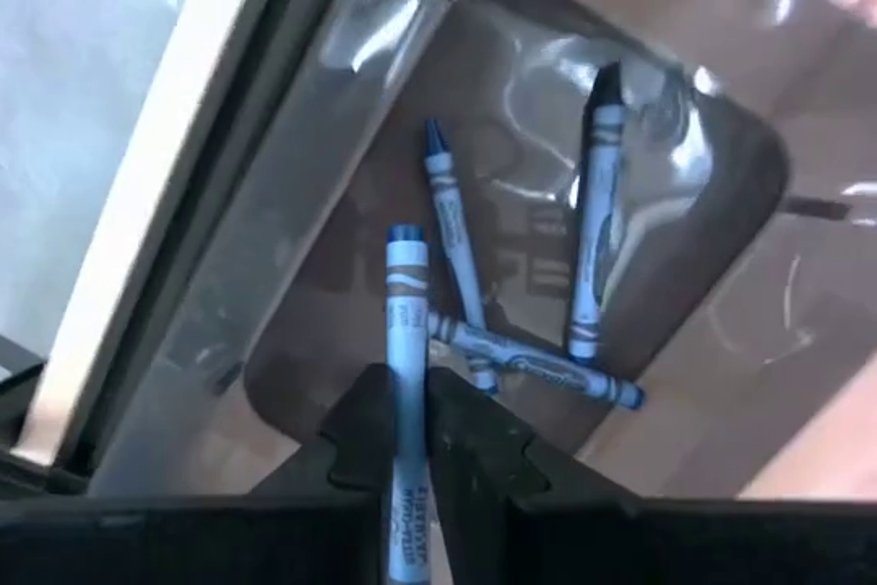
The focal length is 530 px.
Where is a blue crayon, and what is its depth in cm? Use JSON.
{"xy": [606, 104], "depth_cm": 16.0}
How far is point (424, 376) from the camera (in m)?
0.10
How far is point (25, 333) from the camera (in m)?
1.12
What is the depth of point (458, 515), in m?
0.07
